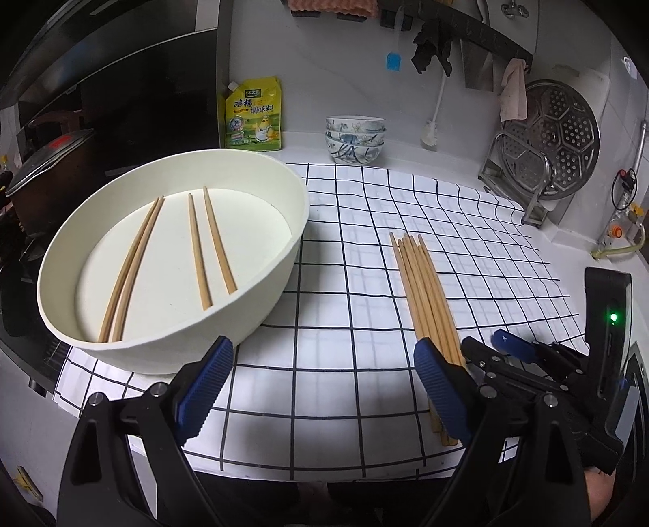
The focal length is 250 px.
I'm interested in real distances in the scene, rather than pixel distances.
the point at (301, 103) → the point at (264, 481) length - 61.8 centimetres.
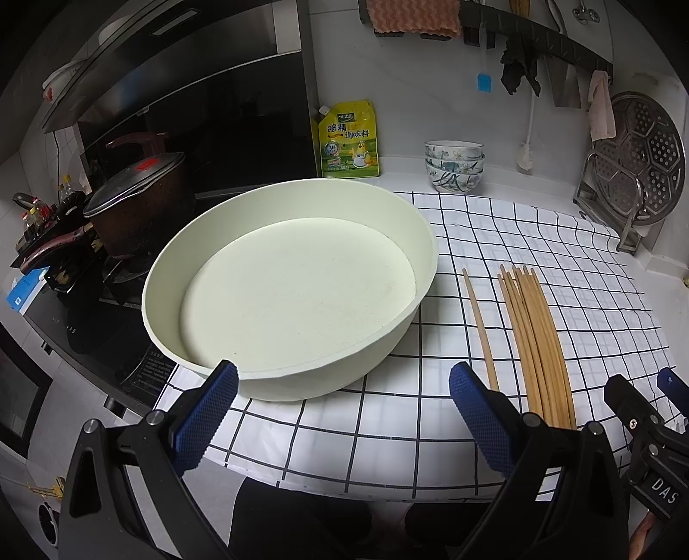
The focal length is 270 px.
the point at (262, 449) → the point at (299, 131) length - 52.9 centimetres.
